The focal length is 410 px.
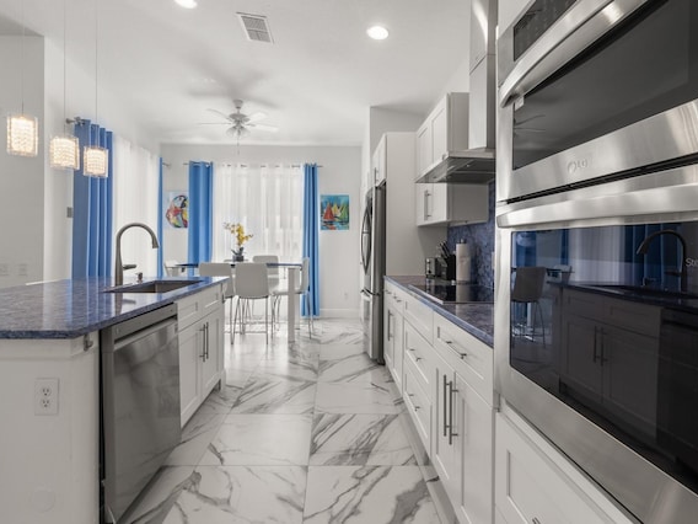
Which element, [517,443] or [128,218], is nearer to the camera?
[517,443]

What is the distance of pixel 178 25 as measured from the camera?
346 cm

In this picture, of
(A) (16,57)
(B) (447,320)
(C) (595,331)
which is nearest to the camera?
(C) (595,331)

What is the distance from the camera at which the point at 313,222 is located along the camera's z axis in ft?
21.7

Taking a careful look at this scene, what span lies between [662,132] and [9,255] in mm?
4664

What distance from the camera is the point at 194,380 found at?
2.58 metres

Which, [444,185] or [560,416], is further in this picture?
[444,185]

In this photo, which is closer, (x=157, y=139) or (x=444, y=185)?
(x=444, y=185)

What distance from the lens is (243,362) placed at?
4.10 m

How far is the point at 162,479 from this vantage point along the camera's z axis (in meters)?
2.00

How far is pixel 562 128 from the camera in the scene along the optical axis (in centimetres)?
84

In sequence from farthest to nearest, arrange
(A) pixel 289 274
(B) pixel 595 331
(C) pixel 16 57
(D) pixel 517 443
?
(A) pixel 289 274 > (C) pixel 16 57 > (D) pixel 517 443 > (B) pixel 595 331

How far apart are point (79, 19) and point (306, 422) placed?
3.75 metres

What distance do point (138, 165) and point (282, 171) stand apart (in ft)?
6.98

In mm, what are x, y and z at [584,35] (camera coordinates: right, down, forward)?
(413, -399, 740)

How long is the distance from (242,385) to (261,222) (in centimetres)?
373

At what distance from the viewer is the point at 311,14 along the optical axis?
10.3ft

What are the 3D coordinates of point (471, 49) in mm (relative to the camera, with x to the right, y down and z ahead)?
(668, -1161, 2291)

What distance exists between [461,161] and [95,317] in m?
1.84

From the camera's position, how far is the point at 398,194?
151 inches

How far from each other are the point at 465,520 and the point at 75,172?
4.47 meters

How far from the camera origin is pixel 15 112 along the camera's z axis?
366 cm

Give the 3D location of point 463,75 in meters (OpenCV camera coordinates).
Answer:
(1.01, -1.64, 3.67)
